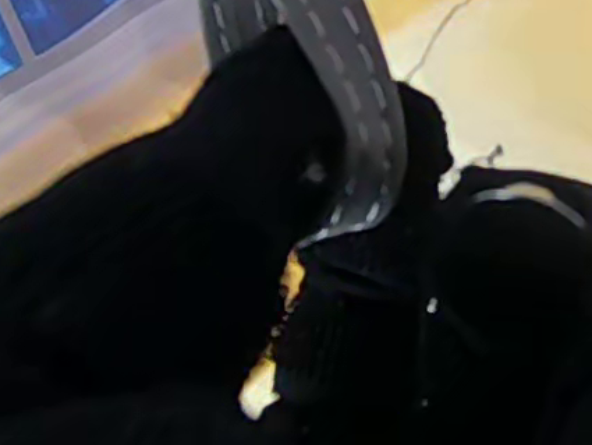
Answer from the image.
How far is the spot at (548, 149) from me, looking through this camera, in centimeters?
53
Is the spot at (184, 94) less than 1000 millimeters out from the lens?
Yes.
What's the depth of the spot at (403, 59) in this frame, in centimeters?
57
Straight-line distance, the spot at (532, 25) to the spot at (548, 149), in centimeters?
10
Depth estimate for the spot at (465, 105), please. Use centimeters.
55
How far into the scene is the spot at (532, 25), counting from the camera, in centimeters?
56
